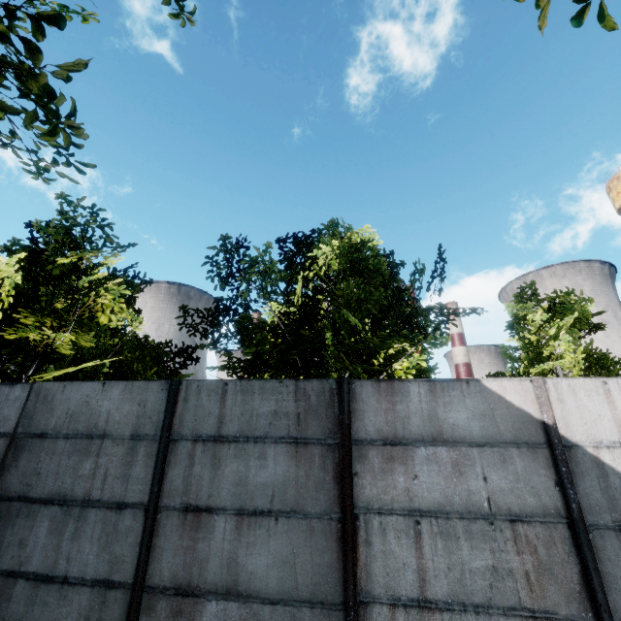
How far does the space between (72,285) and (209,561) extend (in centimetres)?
882

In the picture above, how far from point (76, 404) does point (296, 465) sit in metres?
4.05

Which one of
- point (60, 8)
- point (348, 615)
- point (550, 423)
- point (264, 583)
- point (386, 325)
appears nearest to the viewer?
point (60, 8)

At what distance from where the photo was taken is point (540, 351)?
34.7 ft

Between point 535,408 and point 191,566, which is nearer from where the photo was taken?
point 191,566

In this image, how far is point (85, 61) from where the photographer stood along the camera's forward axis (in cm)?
234

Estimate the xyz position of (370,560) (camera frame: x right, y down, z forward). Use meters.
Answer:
(0.79, 3.30, 4.10)

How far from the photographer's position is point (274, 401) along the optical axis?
5.00m

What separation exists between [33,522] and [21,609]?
106cm

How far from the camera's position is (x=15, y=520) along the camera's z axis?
485 centimetres

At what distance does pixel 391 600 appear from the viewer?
391 centimetres

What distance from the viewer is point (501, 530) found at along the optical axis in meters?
4.05

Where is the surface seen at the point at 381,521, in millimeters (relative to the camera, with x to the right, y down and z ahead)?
(979, 2897, 4262)

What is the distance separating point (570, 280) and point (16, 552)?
9212cm

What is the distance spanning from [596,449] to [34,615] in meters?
8.13

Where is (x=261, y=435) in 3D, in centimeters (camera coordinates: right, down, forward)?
(-76, 194, 483)

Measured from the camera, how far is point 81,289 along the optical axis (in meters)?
8.68

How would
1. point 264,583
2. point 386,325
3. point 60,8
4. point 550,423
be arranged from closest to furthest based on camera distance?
1. point 60,8
2. point 264,583
3. point 550,423
4. point 386,325

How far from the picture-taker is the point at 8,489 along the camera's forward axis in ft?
16.6

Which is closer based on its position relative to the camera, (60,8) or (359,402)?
(60,8)

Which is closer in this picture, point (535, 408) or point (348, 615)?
point (348, 615)

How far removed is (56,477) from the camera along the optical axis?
5.01 meters

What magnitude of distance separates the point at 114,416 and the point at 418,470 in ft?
16.3
